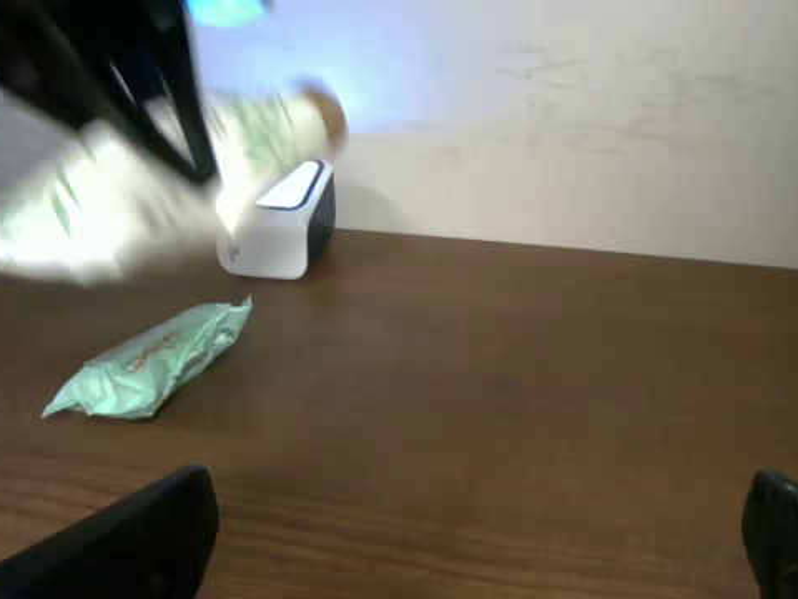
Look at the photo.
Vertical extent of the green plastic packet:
3.9 cm
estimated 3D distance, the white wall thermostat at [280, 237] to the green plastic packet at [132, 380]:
20.8 cm
